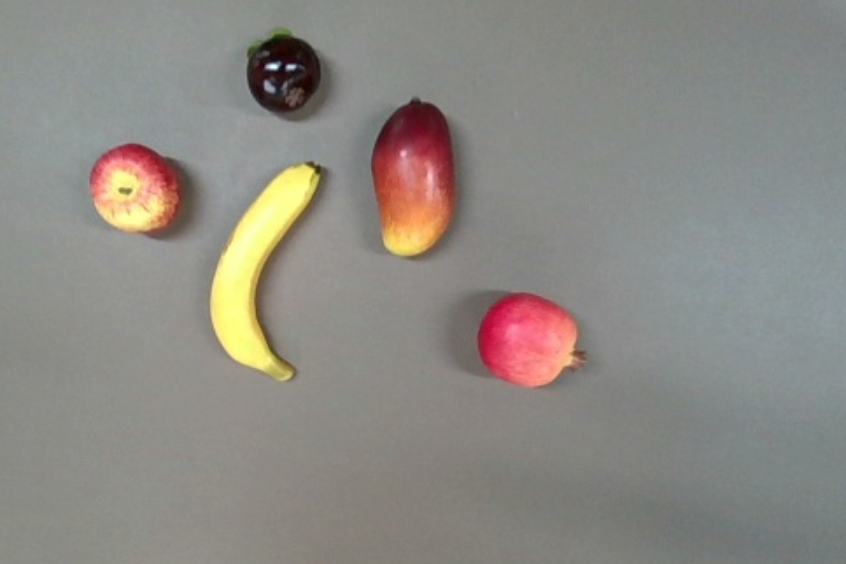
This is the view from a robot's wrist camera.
Measured against the red-yellow apple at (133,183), the banana falls to the right in the image.
The vertical direction in the picture that takes the red-yellow apple to the dark purple fruit at (284,70) is up.
The vertical direction in the picture that takes the banana to the dark purple fruit at (284,70) is up.
